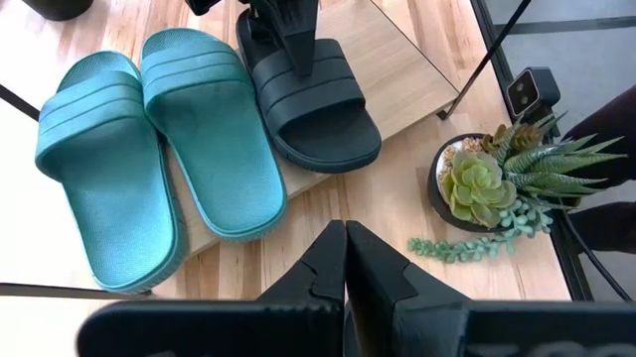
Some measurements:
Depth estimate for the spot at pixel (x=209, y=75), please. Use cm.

Its depth is about 29.7 centimeters.

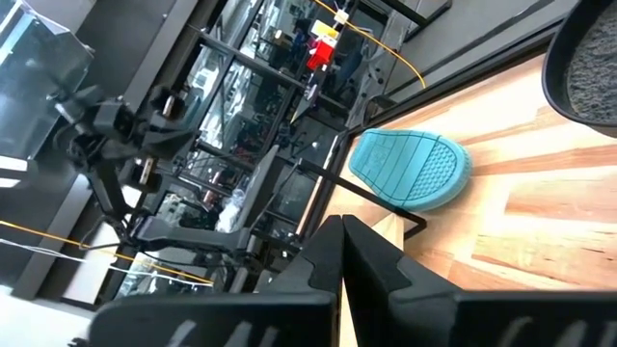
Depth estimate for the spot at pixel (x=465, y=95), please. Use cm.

Its depth is about 44.0 centimeters.

